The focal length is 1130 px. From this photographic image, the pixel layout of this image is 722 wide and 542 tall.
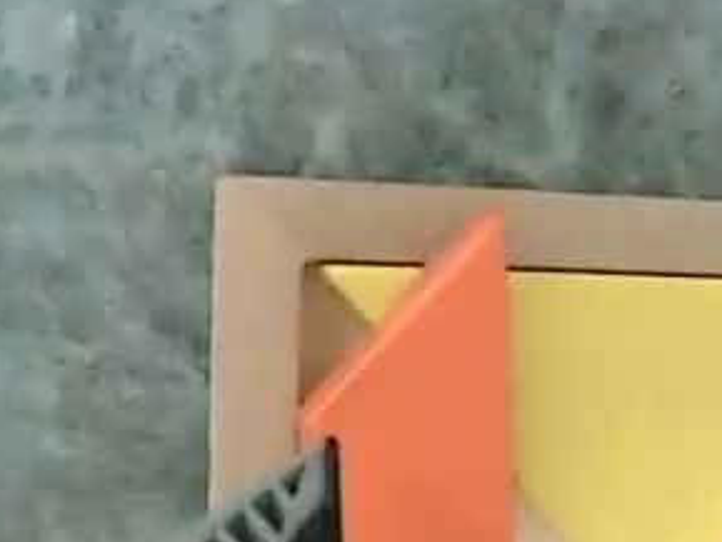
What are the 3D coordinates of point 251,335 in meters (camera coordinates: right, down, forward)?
(-0.013, 0.008, 0.134)

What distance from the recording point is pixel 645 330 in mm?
142

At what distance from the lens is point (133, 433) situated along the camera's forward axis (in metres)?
0.136

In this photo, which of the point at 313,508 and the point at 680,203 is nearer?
the point at 313,508

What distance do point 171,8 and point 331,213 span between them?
0.095 ft

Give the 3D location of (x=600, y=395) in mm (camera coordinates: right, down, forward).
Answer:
(30, 16, 142)

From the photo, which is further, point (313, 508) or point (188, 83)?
point (188, 83)

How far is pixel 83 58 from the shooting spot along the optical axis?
0.430 feet

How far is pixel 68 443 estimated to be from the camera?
0.136 m

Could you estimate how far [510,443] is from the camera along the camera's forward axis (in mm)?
135

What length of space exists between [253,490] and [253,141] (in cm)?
4.3

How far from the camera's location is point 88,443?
13.6 cm

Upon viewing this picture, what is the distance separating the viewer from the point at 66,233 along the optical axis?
13.3 centimetres

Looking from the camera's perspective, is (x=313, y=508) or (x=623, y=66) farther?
(x=623, y=66)

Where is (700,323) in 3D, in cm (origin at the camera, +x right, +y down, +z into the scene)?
(4.4, 0.7, 14.3)

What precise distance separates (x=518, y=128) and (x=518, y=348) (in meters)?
0.027

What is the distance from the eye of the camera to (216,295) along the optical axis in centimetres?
13.2

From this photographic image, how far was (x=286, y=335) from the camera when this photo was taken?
135 mm

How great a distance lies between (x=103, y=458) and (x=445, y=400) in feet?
0.135
